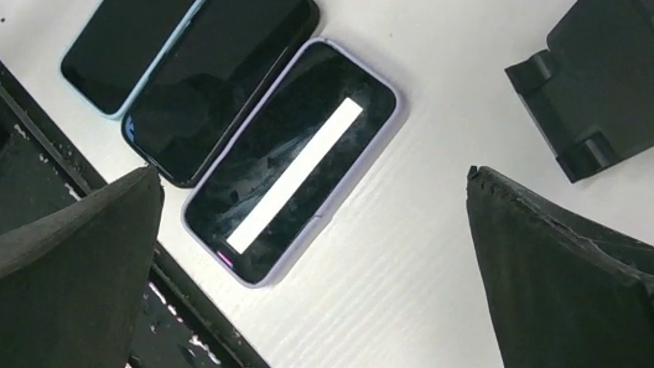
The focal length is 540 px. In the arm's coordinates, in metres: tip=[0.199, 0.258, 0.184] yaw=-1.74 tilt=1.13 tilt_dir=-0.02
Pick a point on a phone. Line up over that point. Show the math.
Phone: at (253, 25)
Where the gripper would land: (400, 207)
Gap right in the picture ≈ -0.091 m
Gap up in the picture ≈ 0.118 m
Picture right, in the arm's axes = (cos(yaw), sin(yaw)) = (cos(-1.74), sin(-1.74)) = (-0.168, -0.986)
Picture up, in the arm's axes = (-sin(yaw), cos(yaw)) = (0.986, -0.168)
Move = gap right × picture right + gap up × picture up = -0.091 × (-0.168, -0.986) + 0.118 × (0.986, -0.168) = (0.132, 0.070) m
New position = tip + move = (0.199, 0.258) + (0.132, 0.070) = (0.331, 0.328) m
Length of the move = √(0.132² + 0.070²) = 0.149 m
Lined up already (within 0.02 m)? 0.149 ≥ 0.02, so no
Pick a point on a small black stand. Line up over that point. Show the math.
Small black stand: at (650, 65)
Where the gripper would land: (400, 207)
Gap right in the picture ≈ 0.113 m
Gap up in the picture ≈ 0.050 m
Picture right, in the arm's axes = (cos(yaw), sin(yaw)) = (cos(-1.74), sin(-1.74)) = (-0.168, -0.986)
Picture up, in the arm's axes = (-sin(yaw), cos(yaw)) = (0.986, -0.168)
Move = gap right × picture right + gap up × picture up = 0.113 × (-0.168, -0.986) + 0.050 × (0.986, -0.168) = (0.030, -0.120) m
New position = tip + move = (0.199, 0.258) + (0.030, -0.120) = (0.229, 0.138) m
Length of the move = √(0.030² + (-0.120)²) = 0.124 m
Lined up already (within 0.02 m)? 0.124 ≥ 0.02, so no
